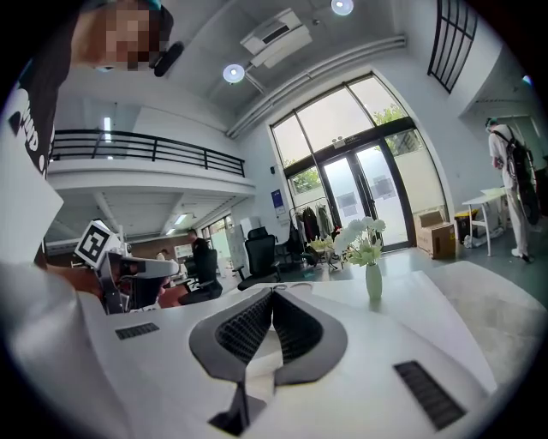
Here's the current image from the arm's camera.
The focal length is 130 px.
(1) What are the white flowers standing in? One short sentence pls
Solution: The white flowers are in a pale green vase.
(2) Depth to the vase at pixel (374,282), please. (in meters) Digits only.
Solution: 0.35
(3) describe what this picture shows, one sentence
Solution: A fisheye view from a gripper over a white table shows a bright, high-ceilinged workspace with office chairs, tall glass doors, an upper railing and a couple of people at the sides.
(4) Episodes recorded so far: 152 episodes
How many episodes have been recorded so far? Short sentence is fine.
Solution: 152 episodes have been recorded so far.
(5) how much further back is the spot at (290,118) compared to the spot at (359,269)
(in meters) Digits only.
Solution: 1.29
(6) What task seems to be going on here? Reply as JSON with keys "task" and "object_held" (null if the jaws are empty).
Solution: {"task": "unclear, the gripper is over a white table with nothing being handled", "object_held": null}
